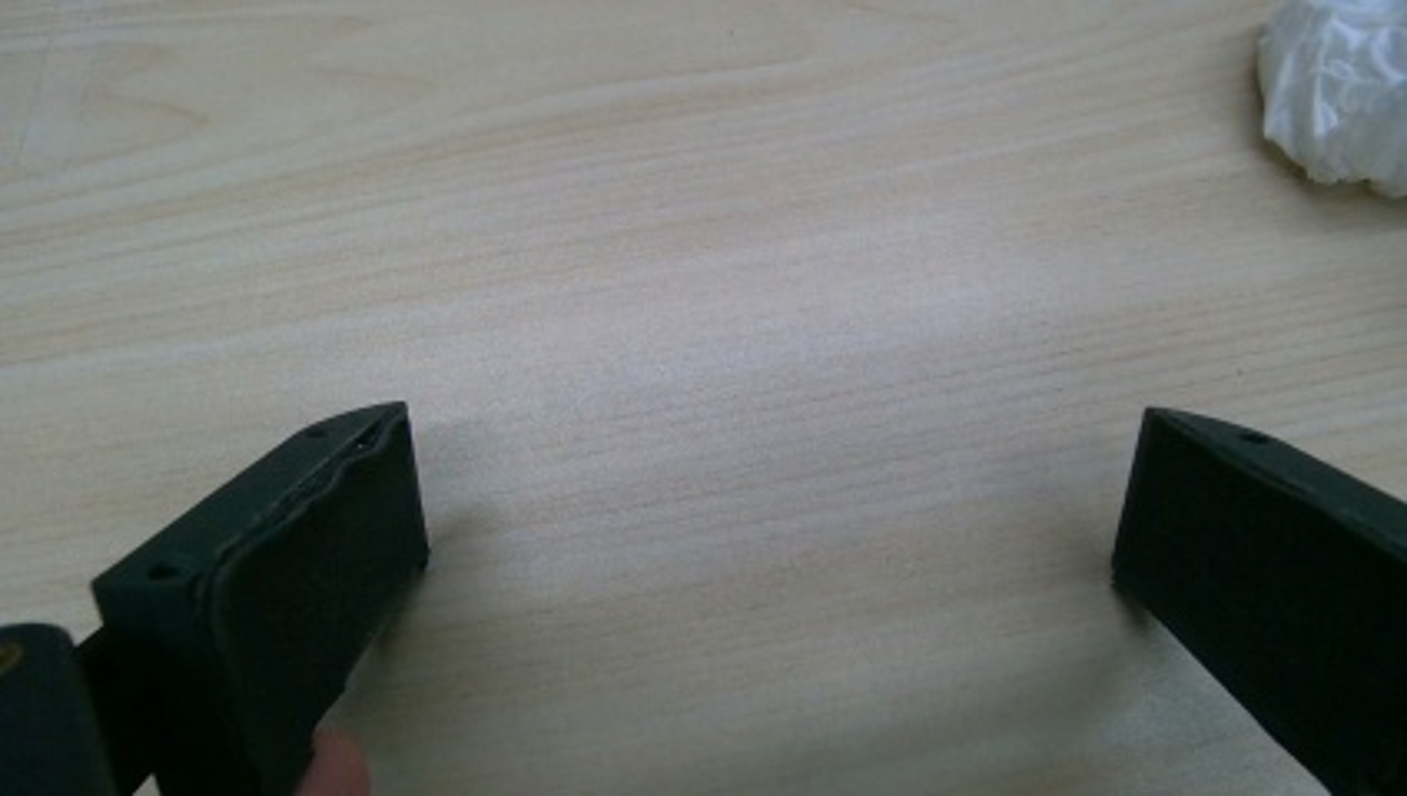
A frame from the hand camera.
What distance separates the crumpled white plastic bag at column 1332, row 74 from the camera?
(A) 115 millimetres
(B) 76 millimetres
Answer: A
